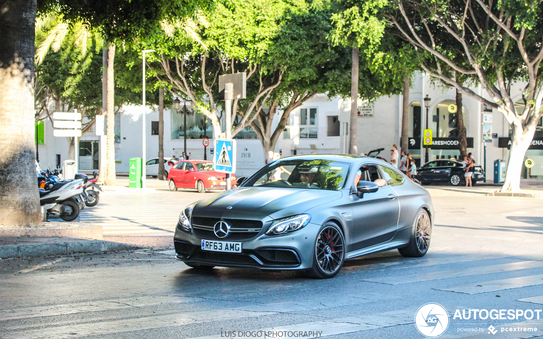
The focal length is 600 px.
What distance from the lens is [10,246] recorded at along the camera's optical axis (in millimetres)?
8695

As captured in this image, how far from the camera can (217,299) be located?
593 centimetres

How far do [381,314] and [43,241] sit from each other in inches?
237

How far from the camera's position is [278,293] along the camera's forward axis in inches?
245

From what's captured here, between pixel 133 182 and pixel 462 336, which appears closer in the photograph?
pixel 462 336

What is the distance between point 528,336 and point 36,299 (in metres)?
4.51

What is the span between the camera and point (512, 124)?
24.9 m

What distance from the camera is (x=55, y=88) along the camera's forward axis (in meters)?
39.3

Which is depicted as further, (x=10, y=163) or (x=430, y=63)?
(x=430, y=63)

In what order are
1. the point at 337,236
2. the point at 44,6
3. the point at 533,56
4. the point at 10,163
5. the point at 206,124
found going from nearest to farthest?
the point at 337,236 → the point at 10,163 → the point at 44,6 → the point at 533,56 → the point at 206,124

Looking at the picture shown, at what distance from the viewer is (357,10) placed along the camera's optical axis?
2423 centimetres

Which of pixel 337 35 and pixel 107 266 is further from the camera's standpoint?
pixel 337 35

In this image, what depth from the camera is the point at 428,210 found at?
30.8ft

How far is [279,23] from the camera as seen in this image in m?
28.8

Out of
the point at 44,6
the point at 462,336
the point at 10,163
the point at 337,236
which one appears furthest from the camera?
the point at 44,6

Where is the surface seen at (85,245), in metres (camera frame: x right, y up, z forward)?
(-2.96, -1.21, 9.51)

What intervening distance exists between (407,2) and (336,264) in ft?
63.7

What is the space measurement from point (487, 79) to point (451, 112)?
50.8 ft

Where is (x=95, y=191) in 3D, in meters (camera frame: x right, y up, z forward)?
(-5.40, -0.68, 18.28)

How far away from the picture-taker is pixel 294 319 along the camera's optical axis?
507 cm

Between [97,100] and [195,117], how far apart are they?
1468 cm

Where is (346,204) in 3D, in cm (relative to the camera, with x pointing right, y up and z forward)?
(94, -44, 750)

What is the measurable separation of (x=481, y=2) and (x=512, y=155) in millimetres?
6643
